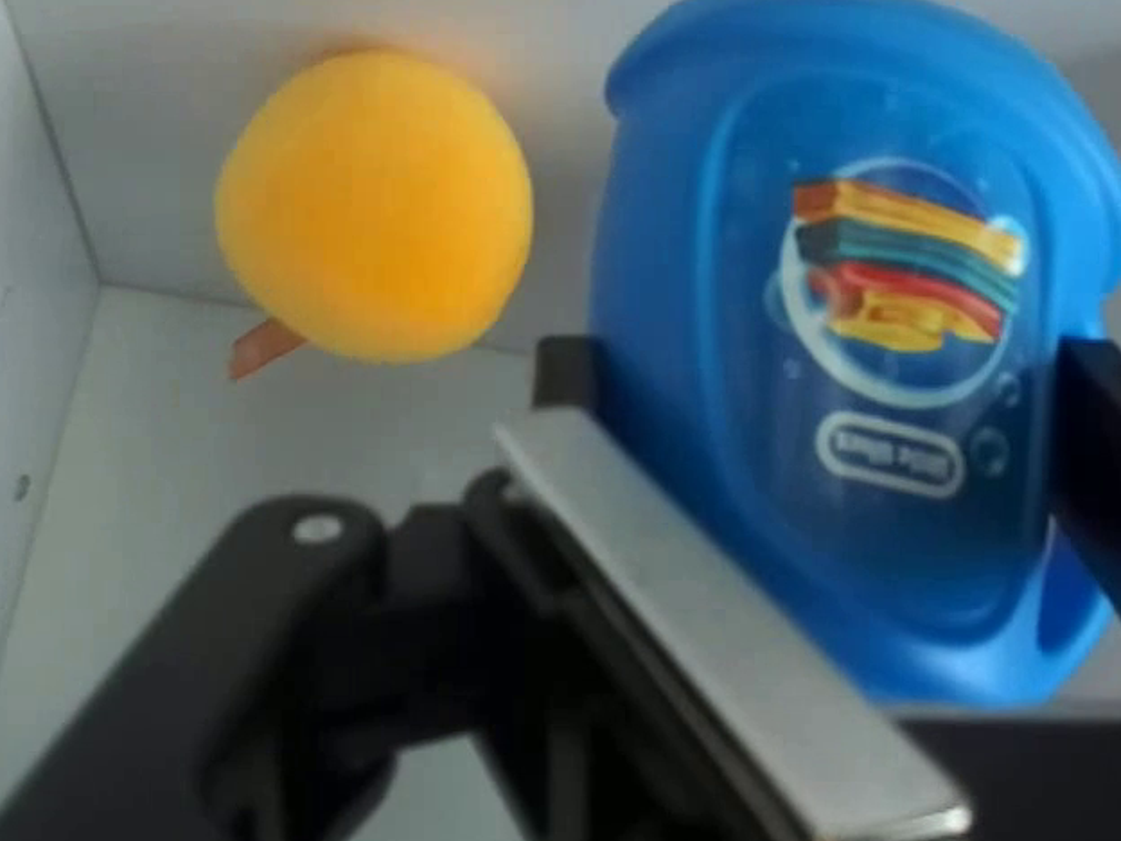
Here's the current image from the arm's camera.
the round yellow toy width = 64 millimetres
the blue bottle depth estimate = 144 millimetres
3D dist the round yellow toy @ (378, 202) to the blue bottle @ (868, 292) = 133 millimetres
